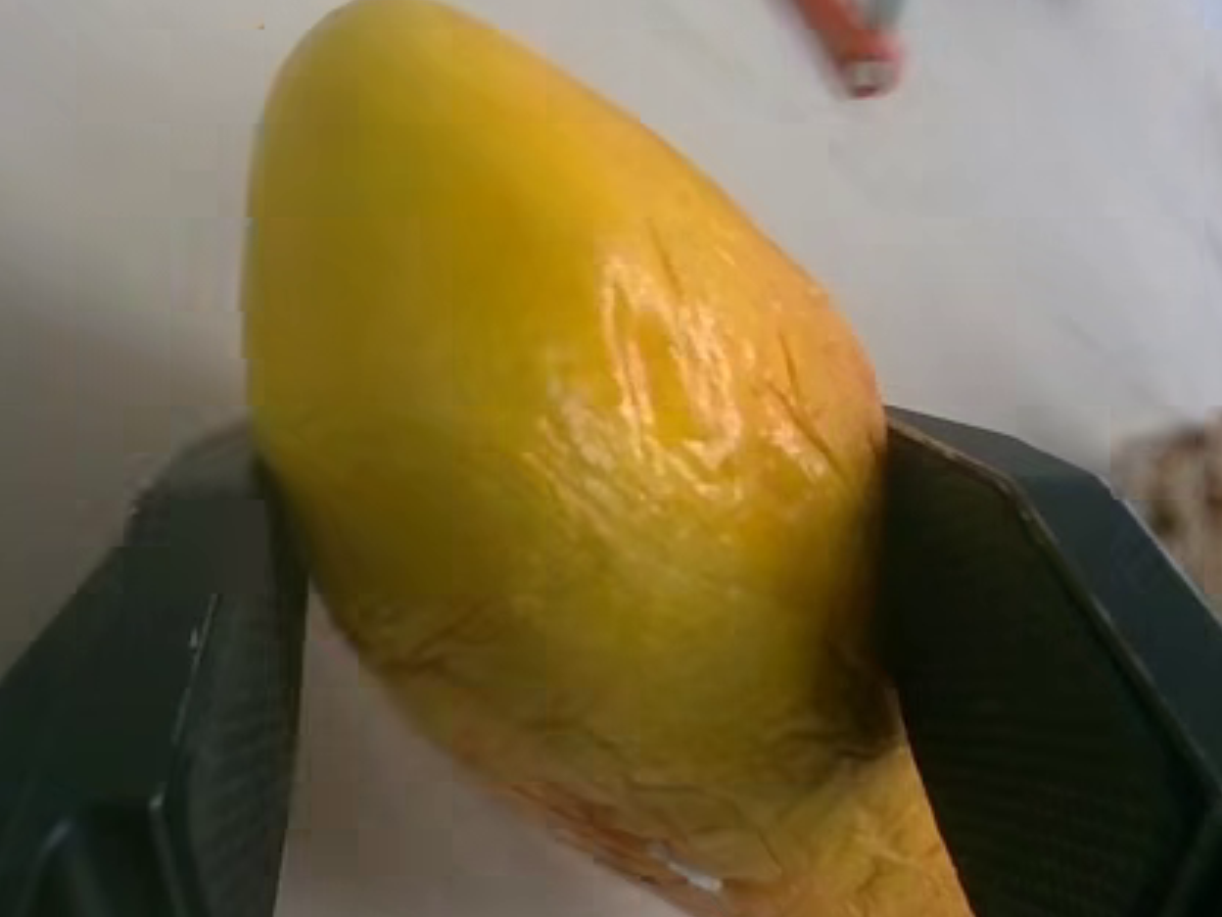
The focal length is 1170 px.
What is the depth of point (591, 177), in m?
0.07
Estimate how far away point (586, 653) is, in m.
0.07
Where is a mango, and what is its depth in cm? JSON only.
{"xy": [583, 509], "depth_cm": 6.9}
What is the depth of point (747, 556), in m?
0.07
